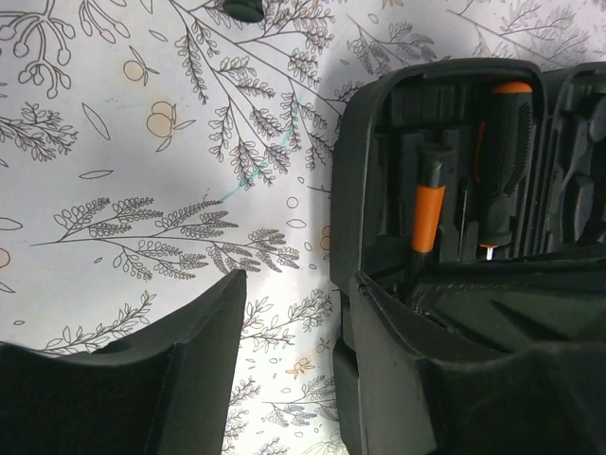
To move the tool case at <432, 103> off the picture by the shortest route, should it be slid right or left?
right

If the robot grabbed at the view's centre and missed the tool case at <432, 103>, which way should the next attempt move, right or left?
right

